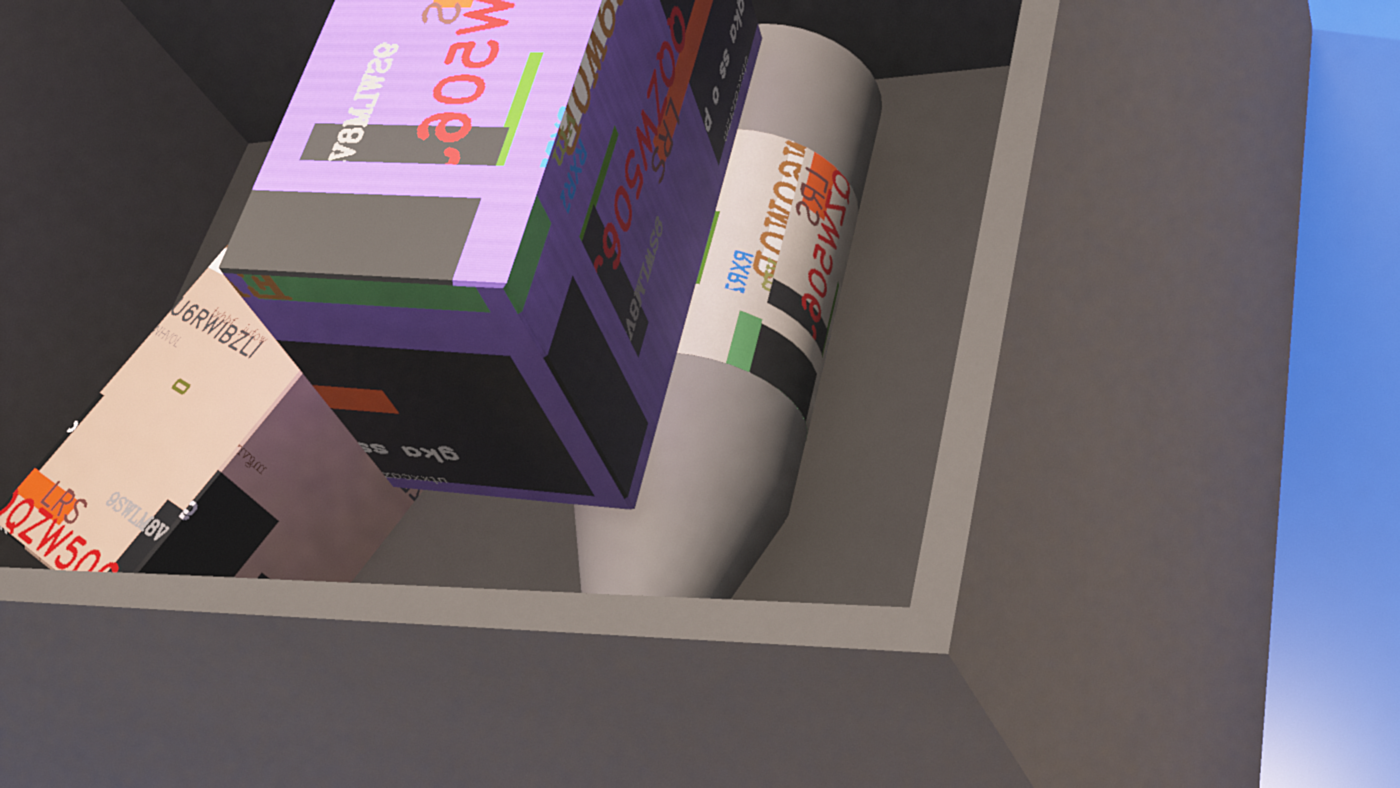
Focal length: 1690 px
The distance of pixel (177, 534) from the box near (497, 230) is about 17.2 cm.
The box near (497, 230) has a depth from the camera of 34.3 cm.
The camera's distance to pixel (412, 21) comes out to 38.2 cm.
